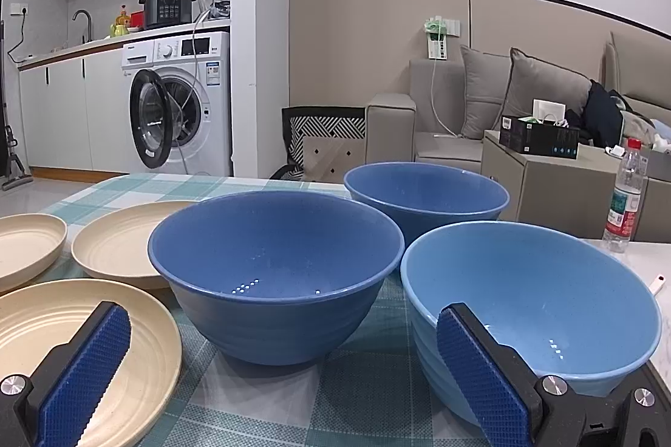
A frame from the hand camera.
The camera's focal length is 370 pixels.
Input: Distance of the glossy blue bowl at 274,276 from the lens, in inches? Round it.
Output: about 12 in
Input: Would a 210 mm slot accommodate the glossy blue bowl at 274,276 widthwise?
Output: yes
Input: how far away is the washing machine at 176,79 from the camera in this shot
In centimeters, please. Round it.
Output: about 170 cm
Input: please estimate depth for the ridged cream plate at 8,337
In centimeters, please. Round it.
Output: about 23 cm
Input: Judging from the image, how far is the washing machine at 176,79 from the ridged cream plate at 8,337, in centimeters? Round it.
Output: about 166 cm
